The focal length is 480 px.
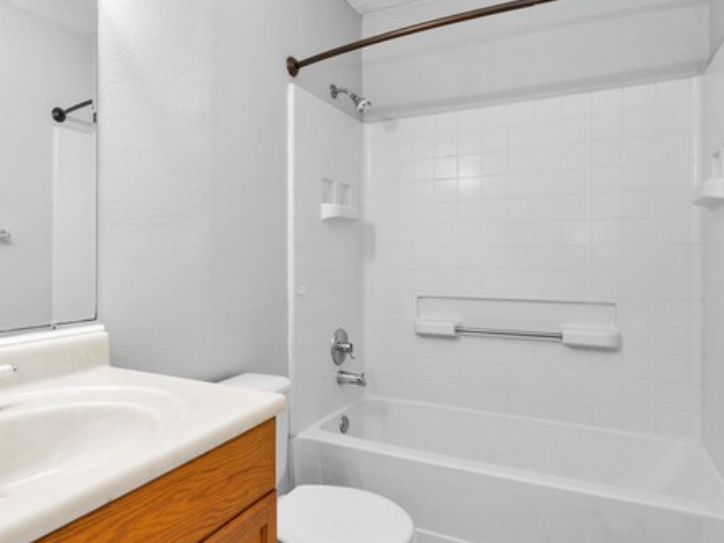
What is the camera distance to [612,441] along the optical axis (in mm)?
2202

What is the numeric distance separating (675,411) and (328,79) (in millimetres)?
2140

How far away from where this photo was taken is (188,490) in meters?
0.70

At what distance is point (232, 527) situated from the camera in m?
0.80

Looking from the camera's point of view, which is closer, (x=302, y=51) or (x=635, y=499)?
(x=635, y=499)

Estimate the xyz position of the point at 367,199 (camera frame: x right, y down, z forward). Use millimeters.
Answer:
(20, -403, 2685)

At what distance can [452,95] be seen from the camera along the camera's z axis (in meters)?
2.50

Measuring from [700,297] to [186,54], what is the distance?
221cm

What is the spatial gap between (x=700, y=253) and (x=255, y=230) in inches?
72.4

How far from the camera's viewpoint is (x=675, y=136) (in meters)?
2.16

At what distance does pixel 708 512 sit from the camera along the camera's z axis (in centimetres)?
152

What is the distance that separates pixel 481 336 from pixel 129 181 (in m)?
1.81

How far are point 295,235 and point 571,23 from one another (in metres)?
1.61

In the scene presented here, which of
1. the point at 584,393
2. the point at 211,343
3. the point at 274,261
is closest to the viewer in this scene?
the point at 211,343

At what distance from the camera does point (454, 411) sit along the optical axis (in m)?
2.46

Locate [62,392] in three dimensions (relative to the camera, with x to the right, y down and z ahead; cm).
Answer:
(-62, 25, 93)

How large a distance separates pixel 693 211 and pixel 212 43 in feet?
6.65

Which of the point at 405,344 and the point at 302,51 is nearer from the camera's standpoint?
the point at 302,51

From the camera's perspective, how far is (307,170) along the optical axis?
2114mm

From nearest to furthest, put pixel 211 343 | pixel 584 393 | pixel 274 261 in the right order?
1. pixel 211 343
2. pixel 274 261
3. pixel 584 393

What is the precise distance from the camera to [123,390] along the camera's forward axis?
96 centimetres

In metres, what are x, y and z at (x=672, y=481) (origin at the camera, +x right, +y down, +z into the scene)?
(1.23, 0.84, 2.02)

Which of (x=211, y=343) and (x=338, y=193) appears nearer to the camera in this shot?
(x=211, y=343)
